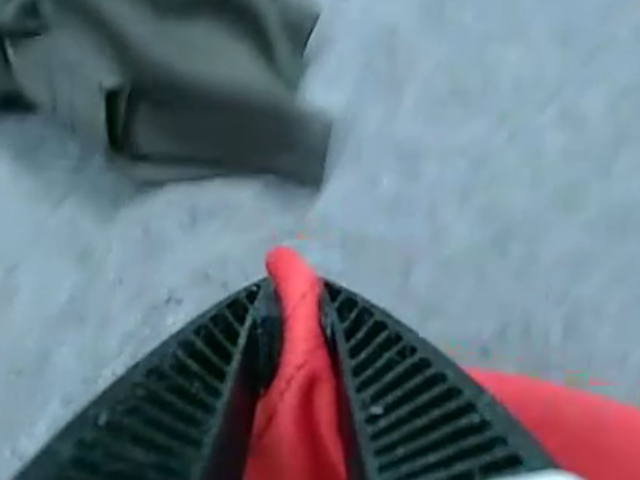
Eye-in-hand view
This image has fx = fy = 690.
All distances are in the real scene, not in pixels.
As the crow flies, point (320, 8) to point (80, 462) is 254 mm.
Relative to the camera, point (169, 81) sits at a depth of 232 mm.
Point (320, 8) appears at a camera distance of 304 mm.
